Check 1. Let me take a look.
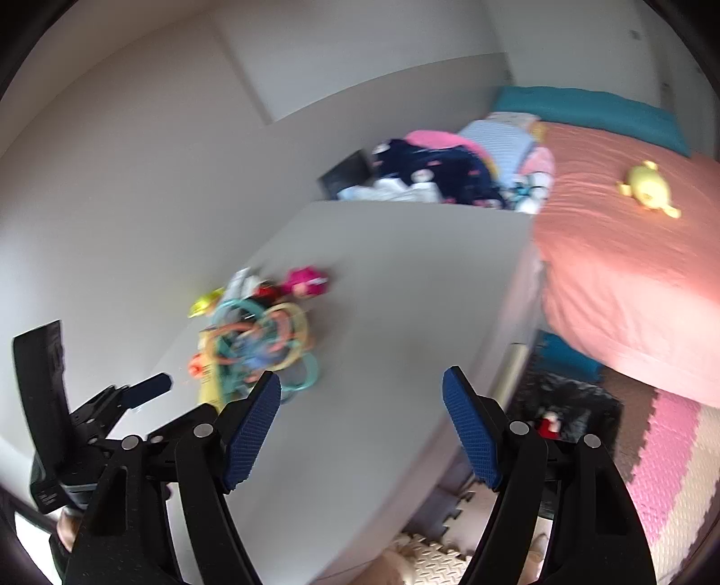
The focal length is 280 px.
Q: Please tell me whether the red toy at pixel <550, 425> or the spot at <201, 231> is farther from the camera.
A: The red toy at pixel <550, 425>
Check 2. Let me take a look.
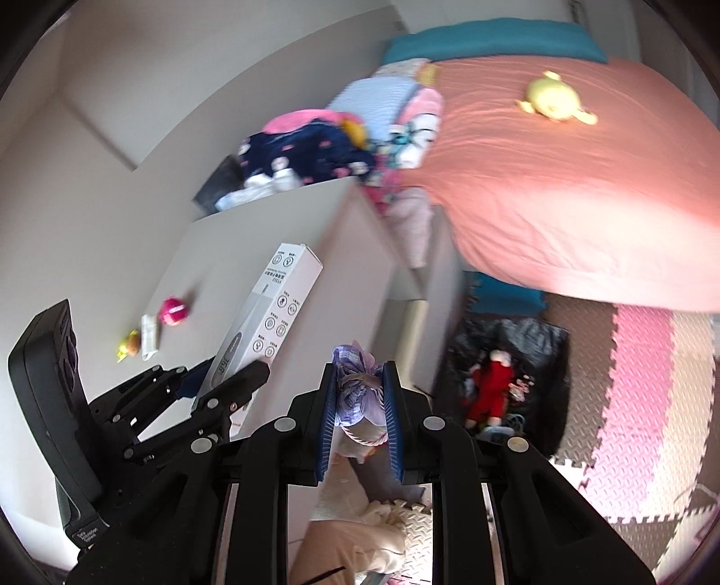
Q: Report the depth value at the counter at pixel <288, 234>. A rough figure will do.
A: 325 mm
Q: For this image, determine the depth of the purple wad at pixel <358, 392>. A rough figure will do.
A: 112 mm
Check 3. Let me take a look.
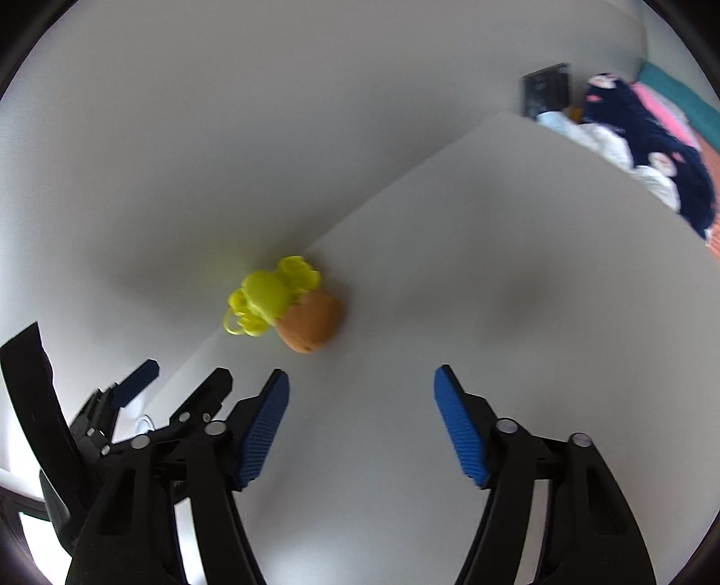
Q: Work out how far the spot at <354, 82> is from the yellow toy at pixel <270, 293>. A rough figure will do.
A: 164 mm
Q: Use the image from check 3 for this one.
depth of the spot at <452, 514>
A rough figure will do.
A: 113 mm
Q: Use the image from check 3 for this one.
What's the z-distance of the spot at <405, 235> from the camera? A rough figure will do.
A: 205 mm
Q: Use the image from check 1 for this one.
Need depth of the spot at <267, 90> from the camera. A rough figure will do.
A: 451 mm
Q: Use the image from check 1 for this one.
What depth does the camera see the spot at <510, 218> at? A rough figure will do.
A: 327 mm
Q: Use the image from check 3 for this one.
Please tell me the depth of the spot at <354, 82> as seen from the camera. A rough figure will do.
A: 149 mm
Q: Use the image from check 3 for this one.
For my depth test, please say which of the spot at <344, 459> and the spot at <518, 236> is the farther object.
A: The spot at <518, 236>
